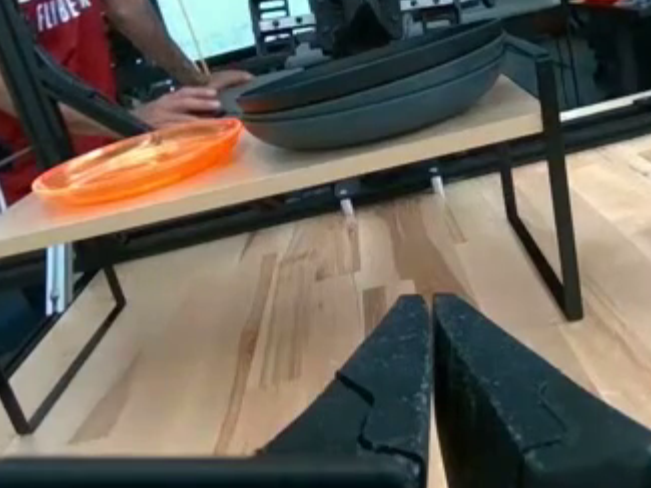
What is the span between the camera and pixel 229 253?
2.393 ft

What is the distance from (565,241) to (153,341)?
35.7 centimetres

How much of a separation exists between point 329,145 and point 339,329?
0.164 m

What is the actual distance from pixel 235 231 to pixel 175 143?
0.269 meters

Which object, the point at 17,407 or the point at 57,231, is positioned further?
the point at 17,407

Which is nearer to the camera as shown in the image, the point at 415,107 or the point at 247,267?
the point at 415,107

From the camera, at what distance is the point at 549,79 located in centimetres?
37.6

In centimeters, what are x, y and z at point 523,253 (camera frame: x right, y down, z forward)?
(16.8, 0.7, 54.2)

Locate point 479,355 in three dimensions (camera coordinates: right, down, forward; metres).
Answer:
(0.019, 0.014, 0.080)

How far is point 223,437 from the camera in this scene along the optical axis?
42.2 centimetres

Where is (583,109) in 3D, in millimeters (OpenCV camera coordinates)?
(342, -179, 831)

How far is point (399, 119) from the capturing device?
388mm

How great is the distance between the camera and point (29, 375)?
58.2 cm

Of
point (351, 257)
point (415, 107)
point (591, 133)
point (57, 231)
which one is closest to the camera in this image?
point (415, 107)

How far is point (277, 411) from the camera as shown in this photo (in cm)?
43.4

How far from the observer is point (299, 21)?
568 mm

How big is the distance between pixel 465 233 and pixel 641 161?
21.6 centimetres

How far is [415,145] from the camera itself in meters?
0.388

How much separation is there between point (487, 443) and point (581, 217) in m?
0.550

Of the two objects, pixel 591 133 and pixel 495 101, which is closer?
pixel 495 101

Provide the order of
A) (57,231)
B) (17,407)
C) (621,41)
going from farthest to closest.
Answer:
(621,41) → (17,407) → (57,231)

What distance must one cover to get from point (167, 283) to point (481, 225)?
0.330 m

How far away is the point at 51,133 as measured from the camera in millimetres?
737
